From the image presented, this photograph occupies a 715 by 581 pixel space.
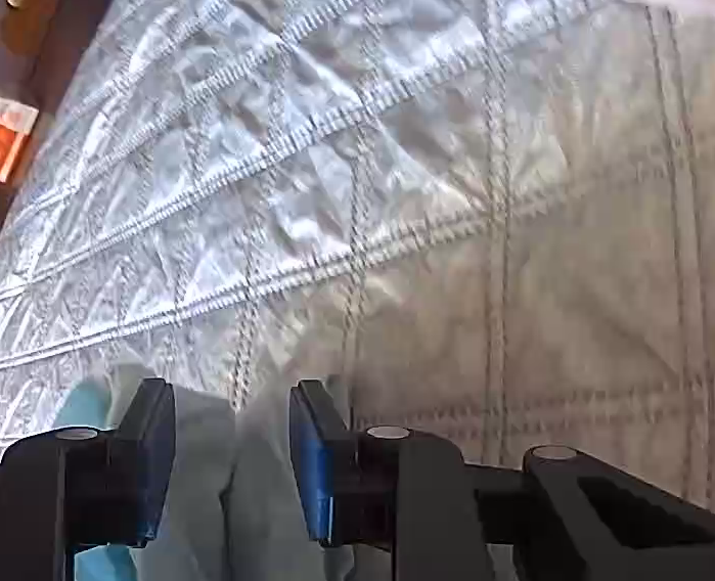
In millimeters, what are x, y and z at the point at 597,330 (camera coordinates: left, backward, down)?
(-50, -152, 9)

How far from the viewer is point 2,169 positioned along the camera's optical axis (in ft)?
3.453

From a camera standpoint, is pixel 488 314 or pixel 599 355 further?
pixel 488 314

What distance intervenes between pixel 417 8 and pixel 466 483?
0.571ft

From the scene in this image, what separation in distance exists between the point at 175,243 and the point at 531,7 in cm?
17.5

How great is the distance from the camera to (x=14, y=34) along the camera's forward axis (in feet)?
2.730

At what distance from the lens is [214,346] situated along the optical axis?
0.848ft

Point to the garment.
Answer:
(236, 512)

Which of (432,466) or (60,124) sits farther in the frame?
(60,124)

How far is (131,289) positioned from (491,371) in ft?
0.663

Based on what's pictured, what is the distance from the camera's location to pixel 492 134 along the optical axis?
0.617 ft

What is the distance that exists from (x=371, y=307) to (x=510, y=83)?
0.069 meters

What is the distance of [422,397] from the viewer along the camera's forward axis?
184mm

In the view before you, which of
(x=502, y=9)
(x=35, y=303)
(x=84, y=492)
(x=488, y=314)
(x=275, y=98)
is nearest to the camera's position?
(x=84, y=492)

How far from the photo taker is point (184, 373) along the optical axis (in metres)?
0.270

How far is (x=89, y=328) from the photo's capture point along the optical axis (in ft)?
1.139

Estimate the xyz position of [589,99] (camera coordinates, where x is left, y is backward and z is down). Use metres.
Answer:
(-0.055, -0.167, -0.043)

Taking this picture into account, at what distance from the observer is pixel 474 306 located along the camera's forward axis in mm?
179
